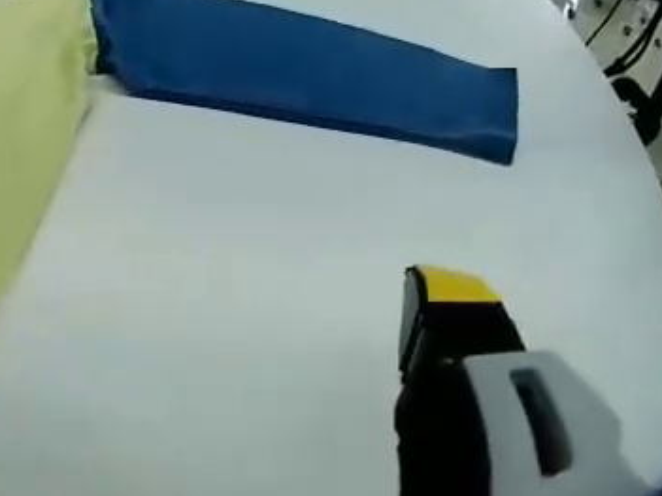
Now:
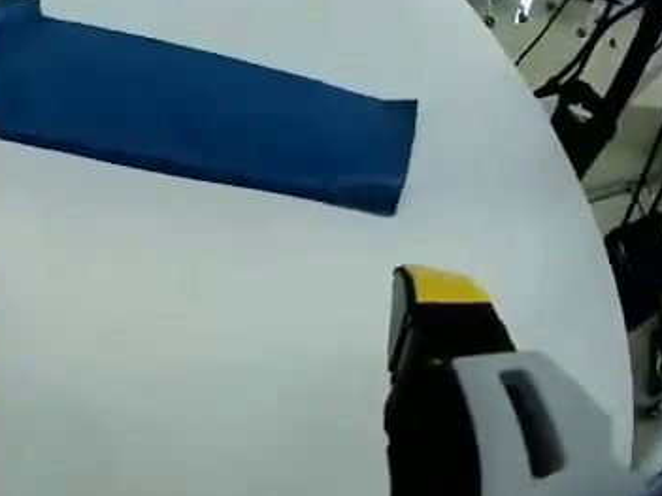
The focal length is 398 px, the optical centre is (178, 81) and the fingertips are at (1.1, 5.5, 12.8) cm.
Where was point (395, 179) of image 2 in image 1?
[508, 132]
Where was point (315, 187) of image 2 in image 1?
[440, 138]
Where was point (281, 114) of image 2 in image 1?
[403, 75]
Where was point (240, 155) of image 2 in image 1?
[370, 111]
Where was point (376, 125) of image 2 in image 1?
[485, 87]
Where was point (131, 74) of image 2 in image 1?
[258, 37]
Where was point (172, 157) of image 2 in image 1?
[310, 112]
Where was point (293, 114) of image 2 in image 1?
[413, 75]
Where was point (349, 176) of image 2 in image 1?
[468, 129]
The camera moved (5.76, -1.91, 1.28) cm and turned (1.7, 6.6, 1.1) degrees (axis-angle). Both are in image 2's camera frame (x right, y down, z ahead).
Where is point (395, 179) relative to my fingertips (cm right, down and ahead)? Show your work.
In image 1: (508, 132)
Lens distortion: large, but it mostly cancels out here
Without the rotation = (508, 132) rotated by (-1.7, -6.6, -1.1) degrees = (439, 134)
Shift in y = 134 - 179 = -45 px
Pixels from centre = 134 - 81 = 53 px
Depth = (focal length * move down - pixels from centre * move ahead) / shift = (398 * (-1.91) - 53 * 1.28) / (-45) = (-760.18 - 67.84) / (-45) = -828.02 / (-45) = 18.4 cm
Right of the camera ≈ 11.5 cm
Down from the camera ≈ 5.2 cm
Offset = (right, down, depth) - fingertips = (11.5, 5.2, 18.4) - (1.1, 5.5, 12.8) = (10.4, -0.3, 5.6) cm
Is that point where the fingertips would close? no
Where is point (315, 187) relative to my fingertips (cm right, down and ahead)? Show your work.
In image 1: (440, 138)
Lens distortion: too large to triangulate
Estimated depth ≈ 18.7 cm
Right of the camera ≈ 6.9 cm
Down from the camera ≈ 5.3 cm
Offset = (right, down, depth) - fingertips = (6.9, 5.3, 18.7) - (1.1, 5.5, 12.8) = (5.8, -0.2, 5.9) cm
Is that point where the fingertips would close? no
